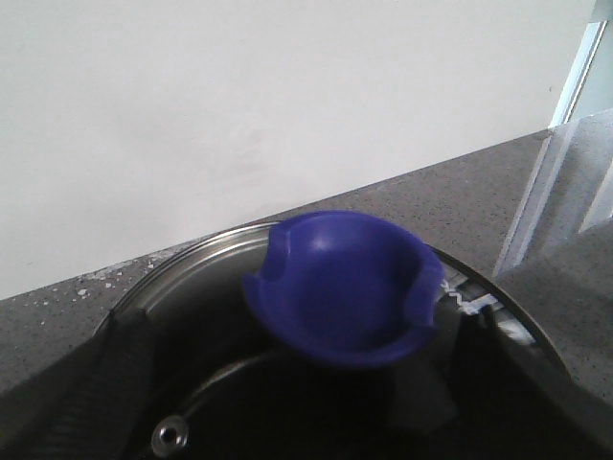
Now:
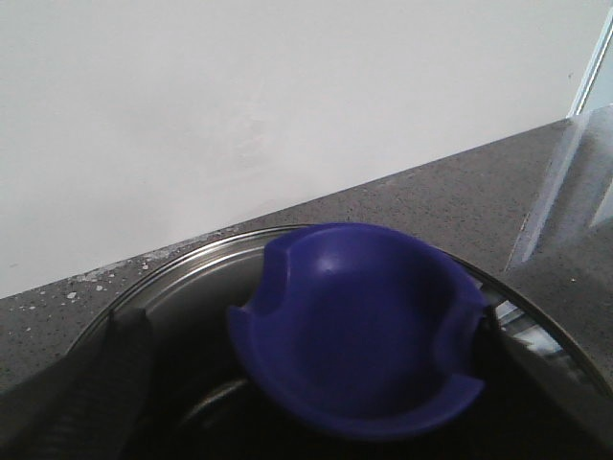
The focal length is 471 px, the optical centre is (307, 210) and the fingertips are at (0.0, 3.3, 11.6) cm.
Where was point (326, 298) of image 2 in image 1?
[318, 271]
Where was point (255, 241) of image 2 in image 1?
[255, 233]
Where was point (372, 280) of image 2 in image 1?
[355, 257]
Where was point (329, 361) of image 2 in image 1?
[320, 316]
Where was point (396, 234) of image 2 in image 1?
[377, 220]
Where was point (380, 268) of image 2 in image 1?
[362, 248]
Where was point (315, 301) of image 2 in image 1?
[309, 272]
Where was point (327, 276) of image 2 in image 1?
[319, 253]
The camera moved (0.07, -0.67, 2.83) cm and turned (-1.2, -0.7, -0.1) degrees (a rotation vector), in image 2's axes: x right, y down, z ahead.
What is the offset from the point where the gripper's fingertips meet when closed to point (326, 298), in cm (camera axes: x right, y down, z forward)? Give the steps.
In image 1: (318, 271)
Lens distortion: small
With the camera's turn undone = (318, 271) rotated by (1.2, 0.7, 0.1) degrees = (324, 261)
Parallax in y = 261 - 298 = -37 px
Pixels from centre = 261 - 210 = 51 px
Depth = (focal length × move down - pixels from centre × move ahead) / parallax = (471 × (-0.67) - 51 × 2.83) / (-37) = (-315.57 - 144.33) / (-37) = -459.9 / (-37) = 12.4 cm
Right of the camera = (x - centre x) × depth / focal length = (326 - 307) × 12.4 / 471 = 0.5 cm
Down from the camera = (y - centre y) × depth / focal length = (298 - 210) × 12.4 / 471 = 2.3 cm
Offset = (right, down, depth) - fingertips = (0.5, 2.3, 12.4) - (0.0, 3.3, 11.6) = (0.5, -1.0, 0.8) cm
Between the fingers? maybe
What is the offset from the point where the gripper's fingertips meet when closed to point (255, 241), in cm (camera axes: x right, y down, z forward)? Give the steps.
In image 1: (255, 233)
Lens distortion: small
With the camera's turn undone = (255, 233) rotated by (1.2, 0.7, 0.1) degrees = (261, 223)
Parallax in y = 223 - 241 = -18 px
Pixels from centre = 223 - 210 = 13 px
Depth = (focal length × move down - pixels from centre × move ahead) / parallax = (471 × (-0.67) - 13 × 2.83) / (-18) = (-315.57 - 36.79) / (-18) = -352.36 / (-18) = 19.6 cm
Right of the camera = (x - centre x) × depth / focal length = (255 - 307) × 19.6 / 471 = -2.2 cm
Down from the camera = (y - centre y) × depth / focal length = (241 - 210) × 19.6 / 471 = 1.3 cm
Offset = (right, down, depth) - fingertips = (-2.2, 1.3, 19.6) - (0.0, 3.3, 11.6) = (-2.2, -2.0, 8.0) cm
Between the fingers? no
